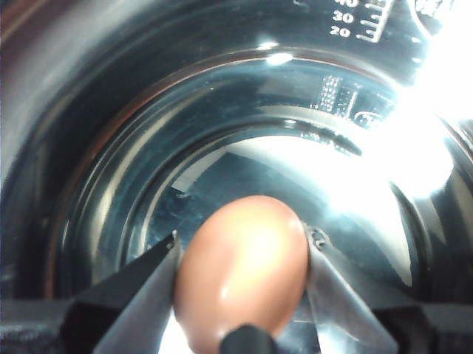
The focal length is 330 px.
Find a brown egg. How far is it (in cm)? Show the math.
Position in the image: (242, 258)
Edges: (175, 291), (309, 253)
Size in pixels = sqrt((309 - 175)**2 + (291 - 253)**2) = 139 px
True size ~ 4.6 cm
Depth = focal length * true size / size in pixels = 330 * 4.6 / 139 = 10.9 cm
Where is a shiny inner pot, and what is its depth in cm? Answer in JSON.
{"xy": [111, 147], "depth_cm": 14.3}
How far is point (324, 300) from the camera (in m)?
0.107
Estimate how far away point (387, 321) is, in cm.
8.2
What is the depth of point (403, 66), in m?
0.111
